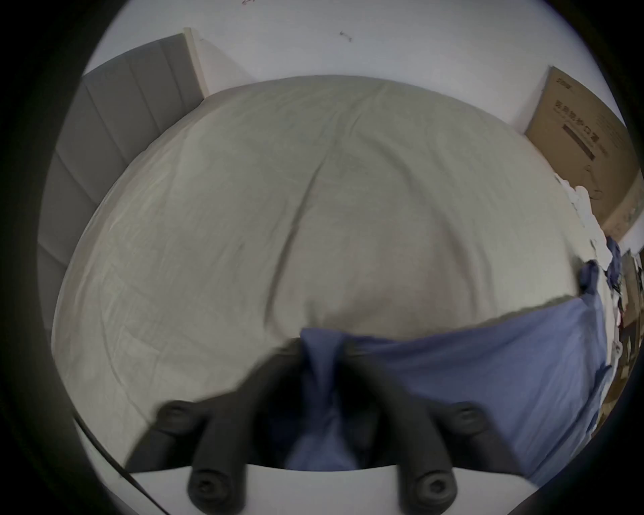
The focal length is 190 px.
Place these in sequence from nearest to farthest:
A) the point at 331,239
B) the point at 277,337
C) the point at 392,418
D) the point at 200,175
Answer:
the point at 392,418 < the point at 277,337 < the point at 331,239 < the point at 200,175

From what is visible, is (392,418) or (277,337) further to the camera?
(277,337)

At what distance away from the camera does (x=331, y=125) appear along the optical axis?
0.229 metres

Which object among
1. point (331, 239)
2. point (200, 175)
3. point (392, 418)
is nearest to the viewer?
point (392, 418)

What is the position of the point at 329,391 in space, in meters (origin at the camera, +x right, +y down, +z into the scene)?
(0.004, 0.068, 0.082)

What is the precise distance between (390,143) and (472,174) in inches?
4.66

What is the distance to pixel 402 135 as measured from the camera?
218 millimetres

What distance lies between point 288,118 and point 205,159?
0.473ft

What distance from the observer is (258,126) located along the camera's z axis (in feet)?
0.802

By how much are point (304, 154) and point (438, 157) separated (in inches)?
6.80

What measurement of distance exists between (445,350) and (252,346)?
138 millimetres

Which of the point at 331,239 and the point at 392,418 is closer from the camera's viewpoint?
the point at 392,418

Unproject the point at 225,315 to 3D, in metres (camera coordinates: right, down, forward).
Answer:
(-0.067, 0.039, 0.117)

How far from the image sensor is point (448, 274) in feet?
0.410

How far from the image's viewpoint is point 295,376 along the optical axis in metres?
0.076

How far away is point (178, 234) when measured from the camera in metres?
0.152

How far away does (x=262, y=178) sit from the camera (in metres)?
0.178

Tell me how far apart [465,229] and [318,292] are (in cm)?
14.5

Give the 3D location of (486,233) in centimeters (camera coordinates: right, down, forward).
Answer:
(16.2, -2.5, 14.1)

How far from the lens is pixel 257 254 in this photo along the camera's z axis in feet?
0.452

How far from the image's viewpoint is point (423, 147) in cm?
20.5

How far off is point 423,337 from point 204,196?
0.780ft

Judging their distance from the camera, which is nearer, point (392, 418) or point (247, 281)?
point (392, 418)
